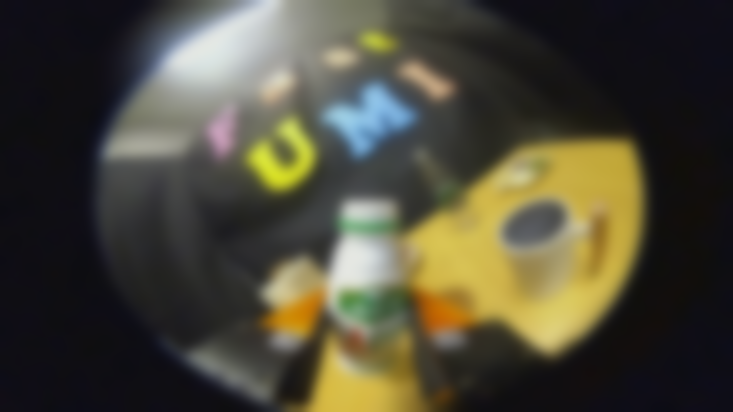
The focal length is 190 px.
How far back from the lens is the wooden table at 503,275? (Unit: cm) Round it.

21 centimeters.

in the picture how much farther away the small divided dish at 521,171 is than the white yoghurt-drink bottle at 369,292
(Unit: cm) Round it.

33 centimeters.

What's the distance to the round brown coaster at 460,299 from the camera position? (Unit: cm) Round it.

22 centimeters.

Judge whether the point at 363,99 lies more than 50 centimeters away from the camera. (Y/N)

Y.

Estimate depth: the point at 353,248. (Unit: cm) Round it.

10 centimeters.

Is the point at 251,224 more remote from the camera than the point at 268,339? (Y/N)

Y.

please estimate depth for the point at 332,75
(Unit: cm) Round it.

67 centimeters.

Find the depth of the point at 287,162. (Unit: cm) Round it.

75 centimeters.

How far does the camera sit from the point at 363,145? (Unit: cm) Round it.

73 centimeters.

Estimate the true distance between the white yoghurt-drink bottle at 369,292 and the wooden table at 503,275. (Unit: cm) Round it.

23 centimeters.

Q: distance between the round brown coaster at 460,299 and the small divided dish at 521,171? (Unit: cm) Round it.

48 centimeters.

